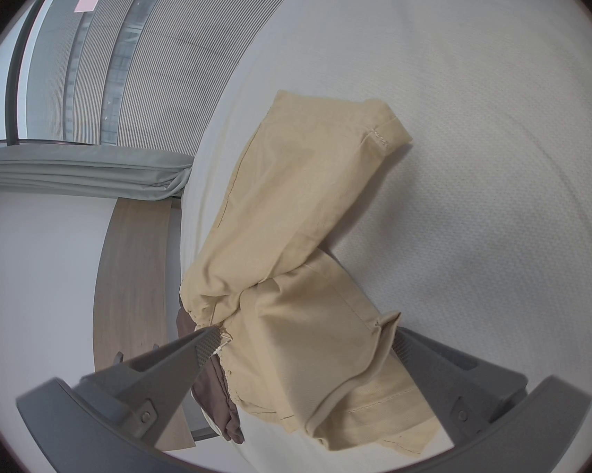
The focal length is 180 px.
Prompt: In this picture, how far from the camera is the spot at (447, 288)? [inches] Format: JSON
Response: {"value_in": 2.8}

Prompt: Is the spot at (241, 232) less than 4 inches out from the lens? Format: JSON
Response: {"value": false}

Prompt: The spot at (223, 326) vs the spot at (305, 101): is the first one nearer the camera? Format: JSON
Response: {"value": false}

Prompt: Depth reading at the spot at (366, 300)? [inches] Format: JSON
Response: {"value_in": 4.2}

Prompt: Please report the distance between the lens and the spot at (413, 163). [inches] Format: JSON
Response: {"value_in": 3.4}

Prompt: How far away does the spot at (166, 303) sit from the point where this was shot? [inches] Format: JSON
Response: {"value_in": 30.5}

